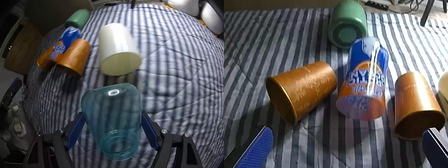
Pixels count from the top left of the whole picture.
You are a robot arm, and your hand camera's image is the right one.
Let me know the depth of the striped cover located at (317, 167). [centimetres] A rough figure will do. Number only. 21
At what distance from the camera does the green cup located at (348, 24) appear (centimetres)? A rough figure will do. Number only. 33
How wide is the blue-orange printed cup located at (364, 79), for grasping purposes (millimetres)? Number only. 61
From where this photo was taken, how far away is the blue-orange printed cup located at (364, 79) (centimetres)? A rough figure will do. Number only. 24
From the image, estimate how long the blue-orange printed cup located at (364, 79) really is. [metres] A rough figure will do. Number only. 0.13
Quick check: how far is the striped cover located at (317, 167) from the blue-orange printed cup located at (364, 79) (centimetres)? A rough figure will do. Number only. 13
